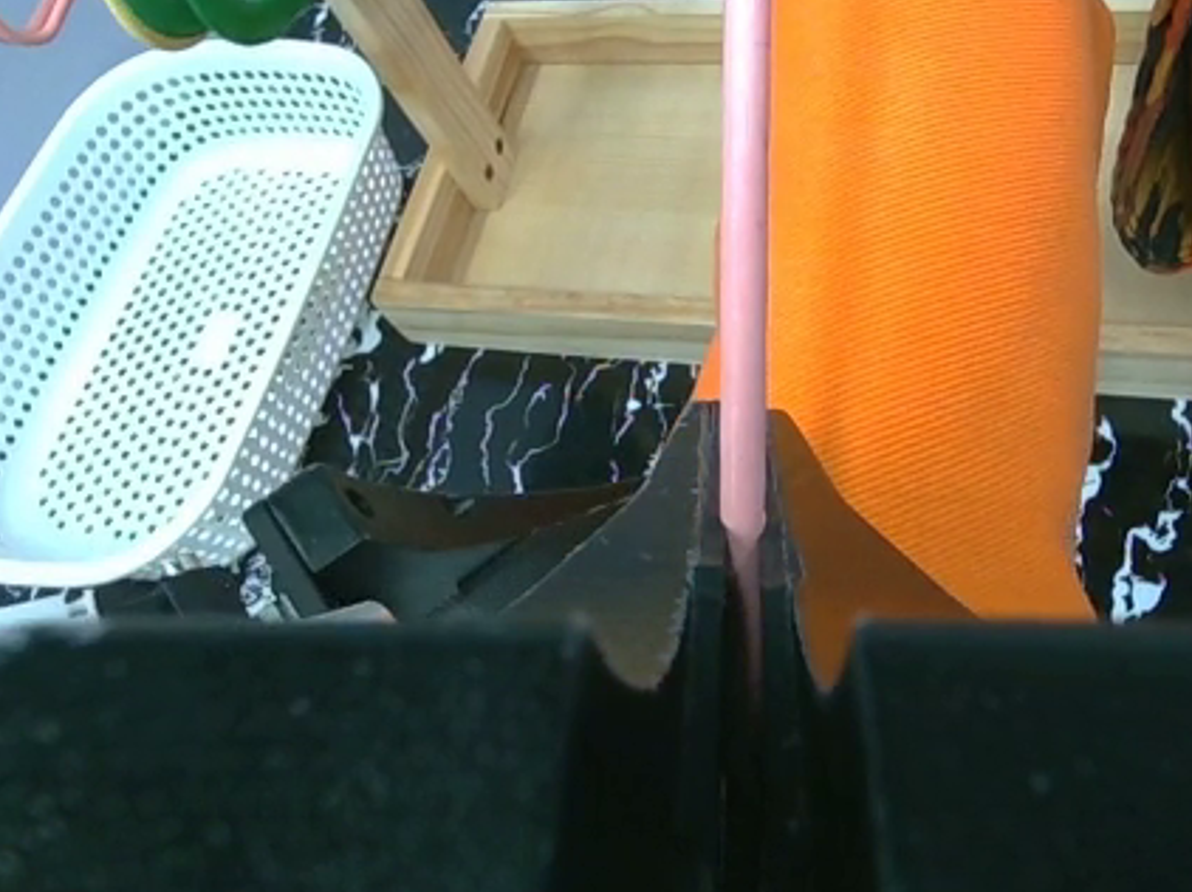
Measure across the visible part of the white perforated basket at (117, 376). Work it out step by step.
Physical span ≈ 35.8 cm
Edges: (4, 583), (317, 47)
Span in pixels = √((317 − 4)² + (583 − 47)²) = 621 px
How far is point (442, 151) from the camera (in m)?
0.670
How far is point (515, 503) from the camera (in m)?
0.269
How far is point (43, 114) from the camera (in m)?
0.824
